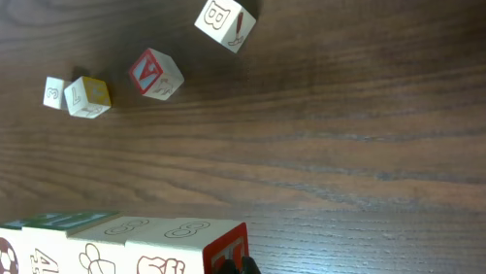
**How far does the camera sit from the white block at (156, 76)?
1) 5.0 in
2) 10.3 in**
2)

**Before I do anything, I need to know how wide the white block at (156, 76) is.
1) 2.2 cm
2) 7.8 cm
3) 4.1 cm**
3)

